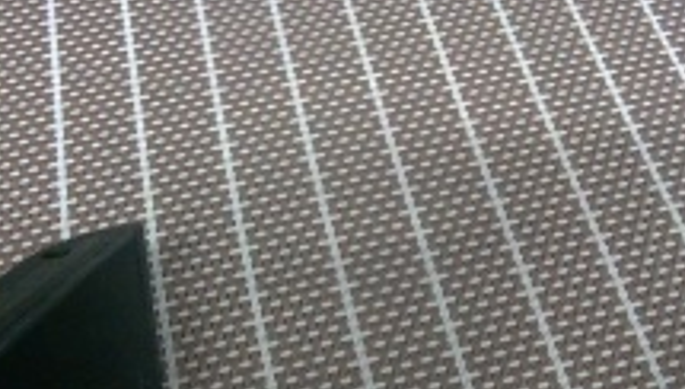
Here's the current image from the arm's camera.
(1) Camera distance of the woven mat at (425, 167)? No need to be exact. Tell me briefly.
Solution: Roughly 109 mm from the viewpoint.
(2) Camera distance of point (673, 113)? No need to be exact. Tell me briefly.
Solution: Roughly 109 mm from the viewpoint.
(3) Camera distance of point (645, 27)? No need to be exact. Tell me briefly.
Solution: Roughly 118 mm from the viewpoint.
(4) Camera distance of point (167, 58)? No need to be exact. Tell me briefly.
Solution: Roughly 125 mm from the viewpoint.
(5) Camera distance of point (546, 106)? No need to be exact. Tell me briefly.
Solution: Roughly 112 mm from the viewpoint.
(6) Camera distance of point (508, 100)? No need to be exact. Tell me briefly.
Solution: Roughly 113 mm from the viewpoint.
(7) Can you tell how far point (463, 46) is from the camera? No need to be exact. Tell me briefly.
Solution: Maybe 120 mm.
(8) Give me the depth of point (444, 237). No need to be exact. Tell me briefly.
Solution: Somewhere near 103 mm.
